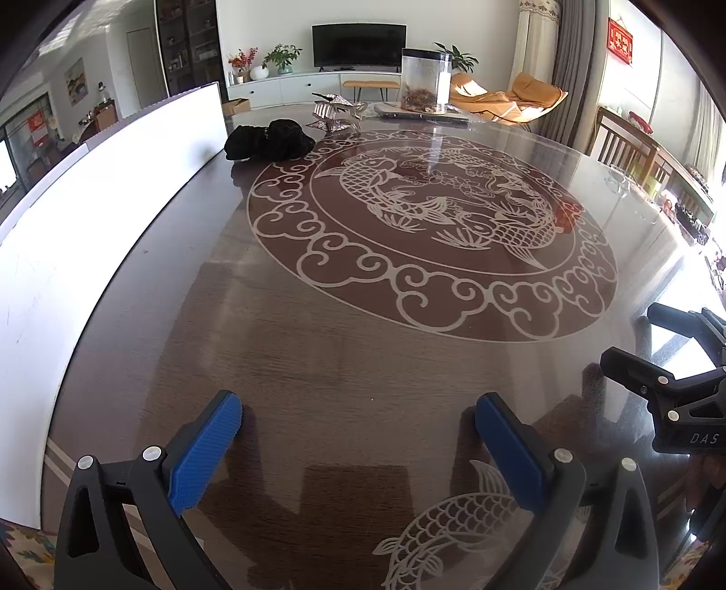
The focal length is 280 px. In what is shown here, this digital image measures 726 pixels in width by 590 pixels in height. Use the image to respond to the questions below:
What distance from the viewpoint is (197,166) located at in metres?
0.259

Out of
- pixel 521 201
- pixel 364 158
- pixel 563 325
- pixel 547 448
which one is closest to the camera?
pixel 547 448

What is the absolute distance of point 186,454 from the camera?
66mm

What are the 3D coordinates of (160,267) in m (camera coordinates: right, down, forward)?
(-0.144, -0.035, 0.168)

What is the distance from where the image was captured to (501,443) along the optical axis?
83 mm

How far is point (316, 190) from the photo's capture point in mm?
217

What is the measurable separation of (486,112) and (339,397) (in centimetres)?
198.1

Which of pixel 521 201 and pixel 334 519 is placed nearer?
pixel 334 519

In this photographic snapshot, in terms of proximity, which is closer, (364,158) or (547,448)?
(547,448)

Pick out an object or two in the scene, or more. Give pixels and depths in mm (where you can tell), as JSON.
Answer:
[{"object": "silver figurine", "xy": [336, 116], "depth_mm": 283}, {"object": "table", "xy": [345, 363], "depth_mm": 127}, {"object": "clear jar", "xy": [425, 81]}]

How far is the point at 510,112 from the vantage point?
1226 mm

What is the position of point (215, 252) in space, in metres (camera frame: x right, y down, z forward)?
(-0.098, -0.044, 0.174)

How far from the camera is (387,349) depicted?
0.131m

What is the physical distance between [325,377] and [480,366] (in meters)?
0.074

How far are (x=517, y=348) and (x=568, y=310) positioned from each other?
0.059 meters

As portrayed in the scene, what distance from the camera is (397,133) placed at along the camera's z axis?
0.313 metres

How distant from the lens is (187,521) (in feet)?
0.261

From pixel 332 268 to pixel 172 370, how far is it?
108 millimetres
